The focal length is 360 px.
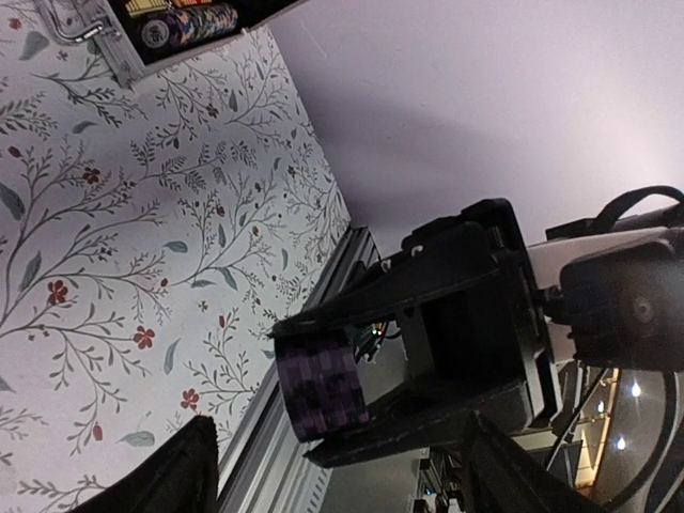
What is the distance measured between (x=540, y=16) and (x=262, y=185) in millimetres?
532

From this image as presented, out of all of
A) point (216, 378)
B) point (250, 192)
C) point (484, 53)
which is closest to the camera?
point (216, 378)

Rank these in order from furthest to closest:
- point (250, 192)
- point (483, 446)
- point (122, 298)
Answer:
1. point (250, 192)
2. point (122, 298)
3. point (483, 446)

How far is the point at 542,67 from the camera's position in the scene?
0.504 meters

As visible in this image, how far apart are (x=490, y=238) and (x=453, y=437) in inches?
3.11

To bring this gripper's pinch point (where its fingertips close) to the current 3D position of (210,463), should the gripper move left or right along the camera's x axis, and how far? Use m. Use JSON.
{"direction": "left", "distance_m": 0.036}

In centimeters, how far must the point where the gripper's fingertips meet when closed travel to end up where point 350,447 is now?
1.6

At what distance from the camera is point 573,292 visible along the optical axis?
0.325 feet

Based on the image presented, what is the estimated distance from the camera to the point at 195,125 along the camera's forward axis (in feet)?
1.080

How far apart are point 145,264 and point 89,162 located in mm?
87

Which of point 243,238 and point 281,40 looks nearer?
point 243,238

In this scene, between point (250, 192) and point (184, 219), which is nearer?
point (184, 219)

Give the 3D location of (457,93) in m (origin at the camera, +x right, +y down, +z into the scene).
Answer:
(0.208, -0.276, 0.572)

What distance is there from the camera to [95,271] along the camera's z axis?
0.678 ft

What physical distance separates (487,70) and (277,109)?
36.2 cm

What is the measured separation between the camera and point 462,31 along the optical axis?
514 millimetres

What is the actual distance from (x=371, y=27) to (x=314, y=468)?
67.3 cm

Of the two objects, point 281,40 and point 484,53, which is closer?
point 484,53

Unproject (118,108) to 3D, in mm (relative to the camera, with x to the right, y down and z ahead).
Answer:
(-179, -116, 243)

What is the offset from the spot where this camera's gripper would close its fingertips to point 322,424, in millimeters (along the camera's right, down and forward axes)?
(-5, 2, 12)

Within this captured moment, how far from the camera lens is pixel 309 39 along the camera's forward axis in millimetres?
585

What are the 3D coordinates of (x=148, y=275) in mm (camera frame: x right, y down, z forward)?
(-143, 18, 248)

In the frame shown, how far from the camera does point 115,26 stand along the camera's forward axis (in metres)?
0.210

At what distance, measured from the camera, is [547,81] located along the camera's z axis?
1.689ft

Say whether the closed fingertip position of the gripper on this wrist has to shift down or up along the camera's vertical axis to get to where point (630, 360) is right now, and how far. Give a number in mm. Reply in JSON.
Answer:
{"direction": "up", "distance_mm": 20}

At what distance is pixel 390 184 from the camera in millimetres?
693

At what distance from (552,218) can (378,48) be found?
467 mm
